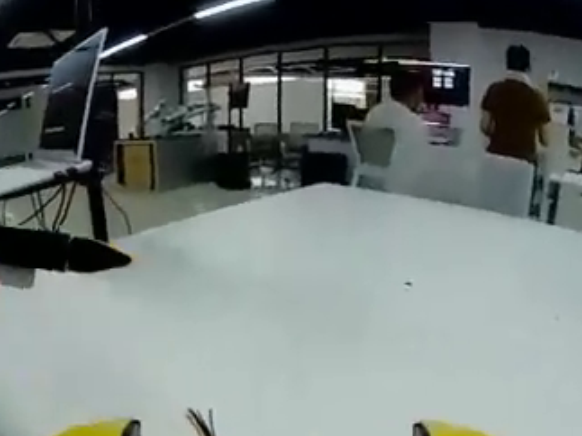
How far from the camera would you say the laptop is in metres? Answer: 0.651 metres
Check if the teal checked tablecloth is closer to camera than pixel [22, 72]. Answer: not in frame
